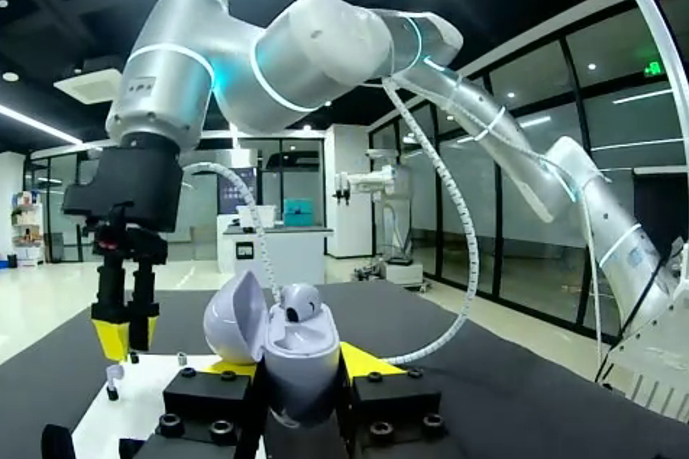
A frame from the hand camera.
Can you estimate how wide the earbud actually is? A rough figure will do. Say it as you would aloud. -> fifteen millimetres
The earbud — depth? A rough figure will do. Say it as you would aloud. -> one hundred eight millimetres
